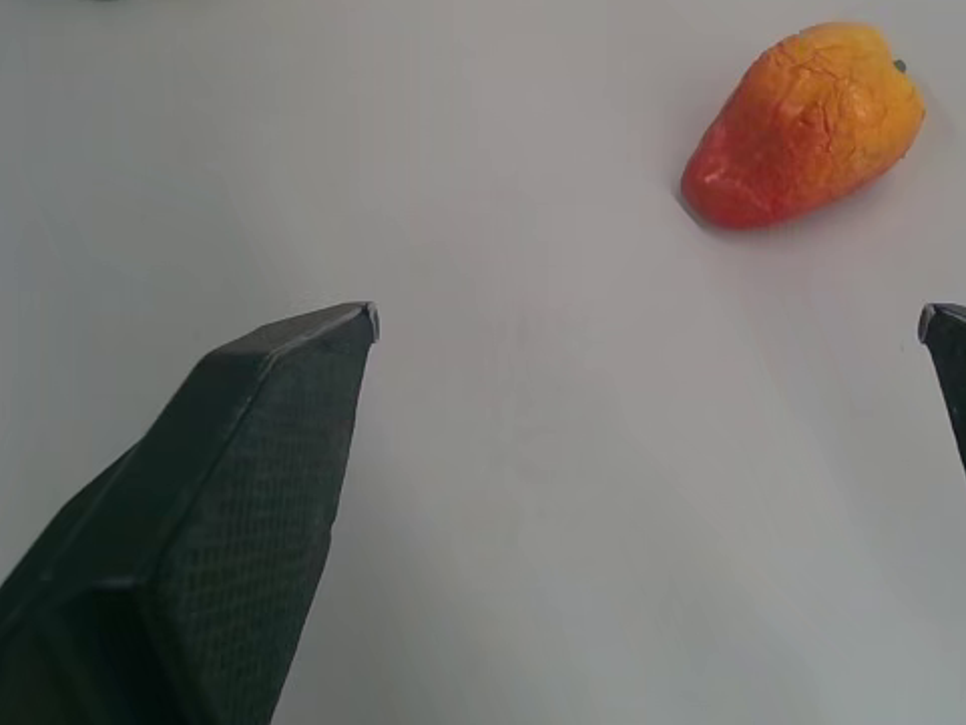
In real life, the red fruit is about 71 mm long.
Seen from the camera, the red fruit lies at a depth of 211 mm.
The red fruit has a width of 44 mm.
